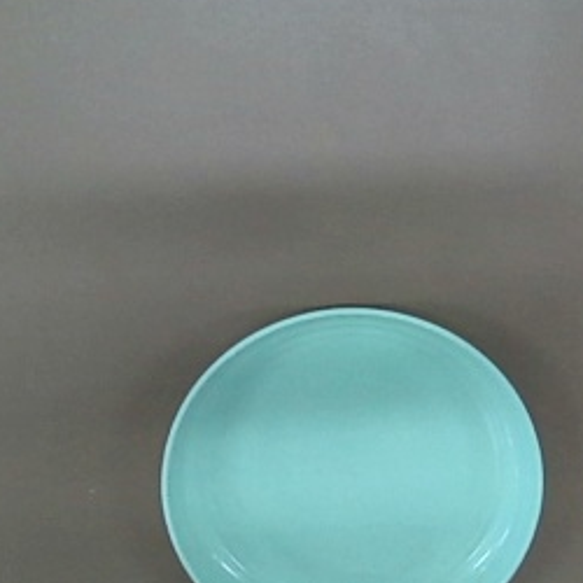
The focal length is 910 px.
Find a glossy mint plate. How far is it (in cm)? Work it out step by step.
Pixel: (353, 474)
Edges: (164, 482), (542, 482)
Size in pixels = 542 - 164 = 378 px
Real size ~ 19.7 cm
Depth = focal length * real size / size in pixels = 910 * 19.7 / 378 = 47.4 cm
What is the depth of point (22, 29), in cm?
43.8
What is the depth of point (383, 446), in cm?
48.6
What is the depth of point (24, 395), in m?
0.480
